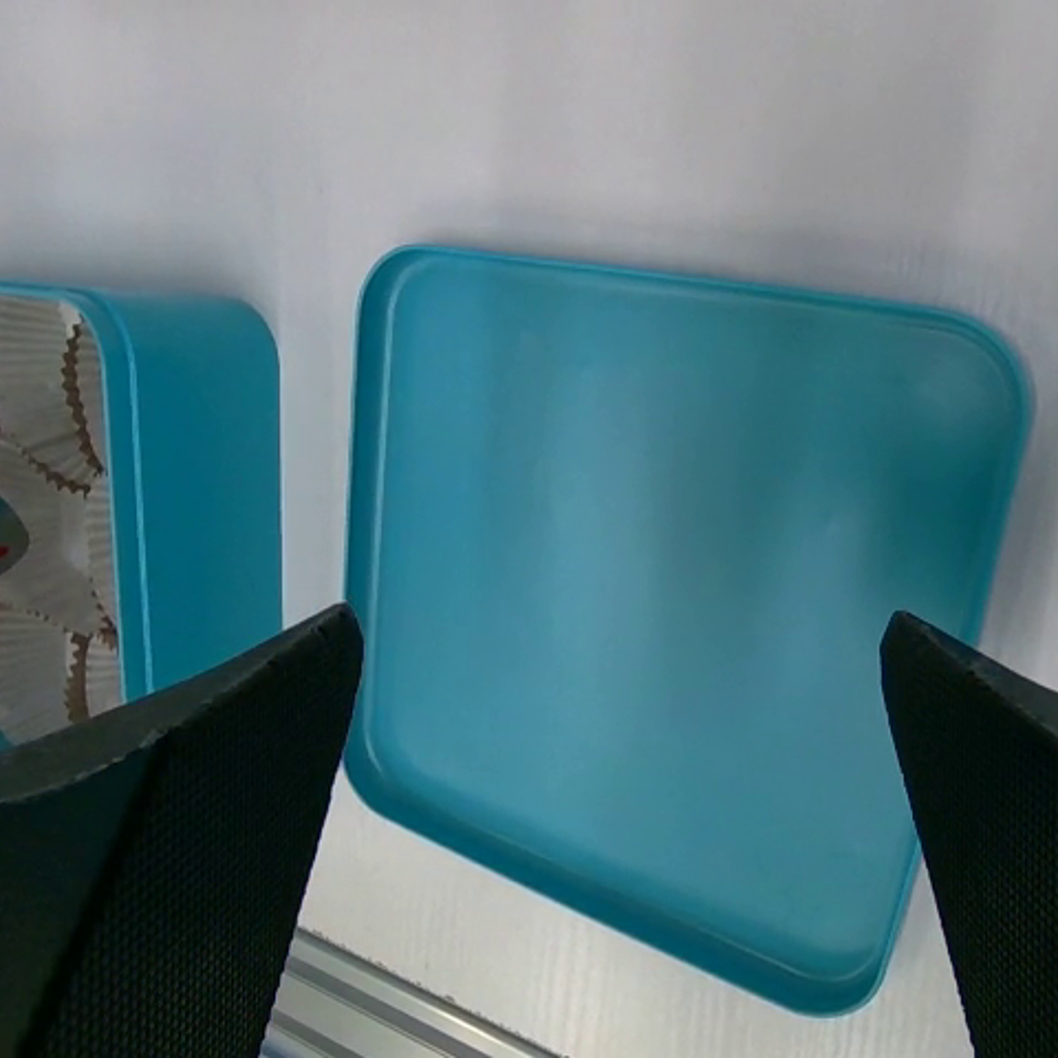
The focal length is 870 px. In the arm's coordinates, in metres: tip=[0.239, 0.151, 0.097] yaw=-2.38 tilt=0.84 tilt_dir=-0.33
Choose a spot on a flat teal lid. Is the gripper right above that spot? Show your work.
Flat teal lid: pixel (675, 397)
Spot straight below the gripper: (768, 557)
Error right in the image ≈ -0.026 m
Error up in the image ≈ 0.040 m
Image right, in the arm's axes = (cos(yaw), sin(yaw)) = (cos(-2.38), sin(-2.38)) = (-0.724, -0.690)
Image up, in the arm's axes = (-sin(yaw), cos(yaw)) = (0.690, -0.724)
Move = error right · image right + error up · image up = -0.026 · (-0.724, -0.690) + 0.040 · (0.690, -0.724) = (0.046, -0.011) m
Goal = tip + move = (0.239, 0.151) + (0.046, -0.011) = (0.285, 0.140) m
Distance to move = √(0.046² + (-0.011)²) = 0.047 m
Lined up (within 0.02 m)? 0.047 ≥ 0.02, so no
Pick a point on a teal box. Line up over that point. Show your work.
Teal box: pixel (190, 508)
Spot straight below the gripper: (768, 557)
Error right in the image ≈ -0.173 m
Error up in the image ≈ 0.006 m
Image right, in the arm's axes = (cos(yaw), sin(yaw)) = (cos(-2.38), sin(-2.38)) = (-0.724, -0.690)
Image up, in the arm's axes = (-sin(yaw), cos(yaw)) = (0.690, -0.724)
Move = error right · image right + error up · image up = -0.173 · (-0.724, -0.690) + 0.006 · (0.690, -0.724) = (0.129, 0.115) m
Goal = tip + move = (0.239, 0.151) + (0.129, 0.115) = (0.368, 0.266) m
Distance to move = √(0.129² + 0.115²) = 0.173 m
Lined up before moving (within 0.02 m)? 0.173 ≥ 0.02, so no
